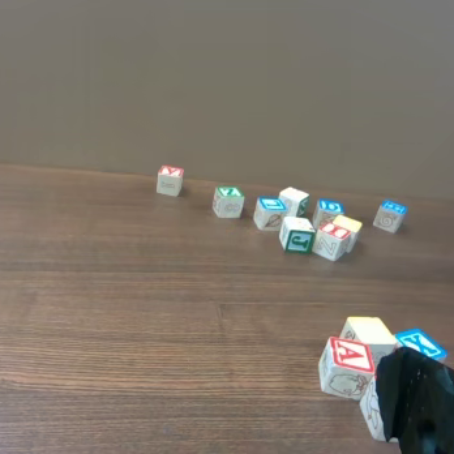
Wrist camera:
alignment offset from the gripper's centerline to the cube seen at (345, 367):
right 4.4 inches, down 6.0 inches
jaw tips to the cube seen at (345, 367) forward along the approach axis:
5.9 inches
